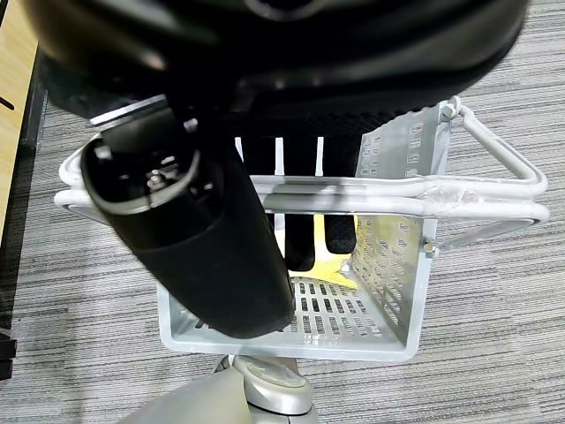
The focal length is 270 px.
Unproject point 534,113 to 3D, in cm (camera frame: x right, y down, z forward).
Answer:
(65.9, -28.0, 68.4)

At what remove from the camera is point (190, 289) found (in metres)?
0.08

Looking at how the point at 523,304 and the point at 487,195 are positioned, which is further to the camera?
the point at 523,304

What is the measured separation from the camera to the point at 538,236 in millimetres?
603

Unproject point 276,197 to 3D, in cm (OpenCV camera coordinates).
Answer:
(-0.2, -1.0, 11.6)

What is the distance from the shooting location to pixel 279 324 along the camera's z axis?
0.11 m

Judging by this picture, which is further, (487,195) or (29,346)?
(29,346)

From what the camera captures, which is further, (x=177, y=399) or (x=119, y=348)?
(x=119, y=348)

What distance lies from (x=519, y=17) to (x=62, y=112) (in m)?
1.10

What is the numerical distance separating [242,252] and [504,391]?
0.73 m

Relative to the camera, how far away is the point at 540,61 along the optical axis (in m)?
0.73

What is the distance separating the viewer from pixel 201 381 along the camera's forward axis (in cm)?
18.7

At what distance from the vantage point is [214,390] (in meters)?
0.18

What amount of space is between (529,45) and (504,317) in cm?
76.7

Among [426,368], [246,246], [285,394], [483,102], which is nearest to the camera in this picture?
[246,246]

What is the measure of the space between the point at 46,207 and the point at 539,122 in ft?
4.37

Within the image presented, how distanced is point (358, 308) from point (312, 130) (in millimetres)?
313

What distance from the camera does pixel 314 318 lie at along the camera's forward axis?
0.33 metres

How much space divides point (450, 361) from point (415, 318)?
1.306 ft

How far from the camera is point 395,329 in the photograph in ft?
0.97

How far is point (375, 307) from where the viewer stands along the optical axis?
336 millimetres

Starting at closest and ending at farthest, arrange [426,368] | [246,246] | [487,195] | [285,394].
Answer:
[246,246] < [487,195] < [285,394] < [426,368]

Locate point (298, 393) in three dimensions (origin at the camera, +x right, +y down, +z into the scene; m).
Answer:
(0.018, 0.171, 0.264)
